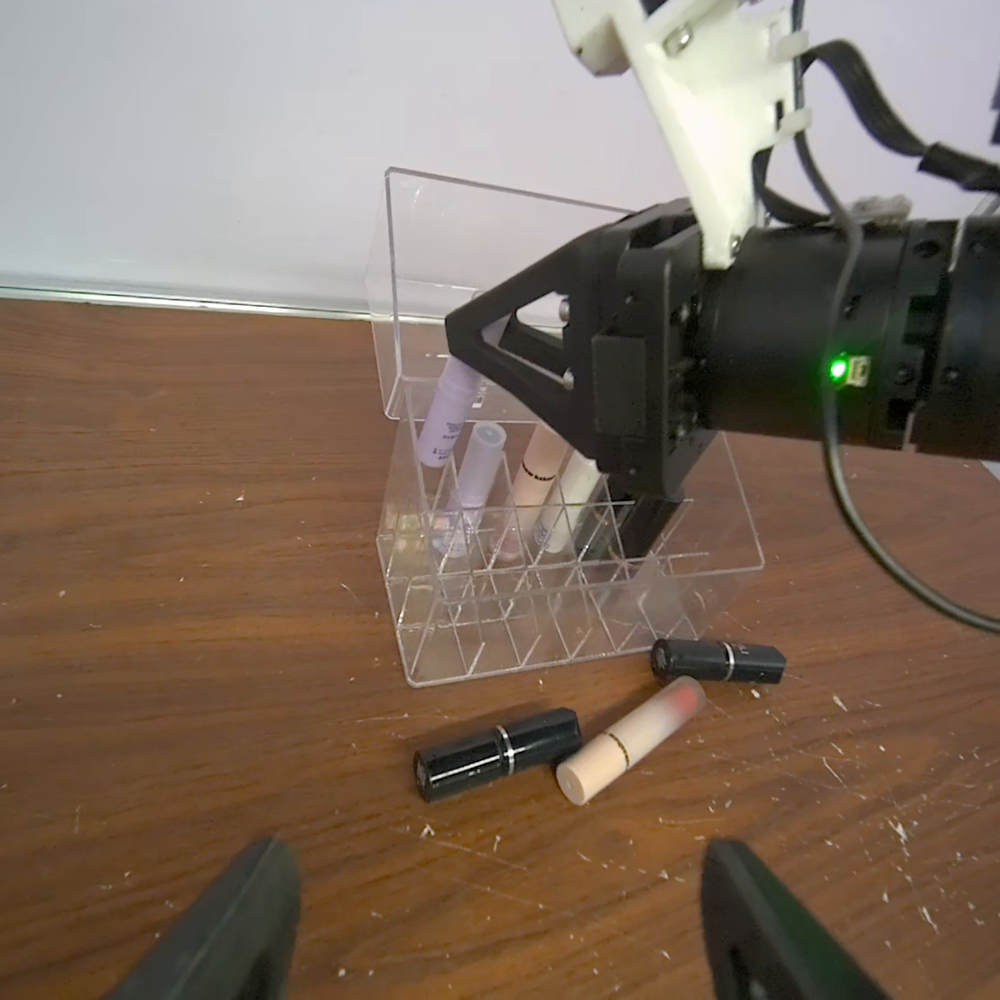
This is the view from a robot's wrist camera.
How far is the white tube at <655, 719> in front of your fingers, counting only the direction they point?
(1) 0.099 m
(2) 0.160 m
(2) 0.160 m
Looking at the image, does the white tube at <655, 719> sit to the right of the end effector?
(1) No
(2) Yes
(2) Yes
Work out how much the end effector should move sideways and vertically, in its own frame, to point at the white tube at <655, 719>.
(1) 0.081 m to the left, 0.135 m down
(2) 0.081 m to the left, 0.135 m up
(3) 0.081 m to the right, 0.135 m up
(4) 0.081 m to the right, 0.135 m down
(4) 0.081 m to the right, 0.135 m down
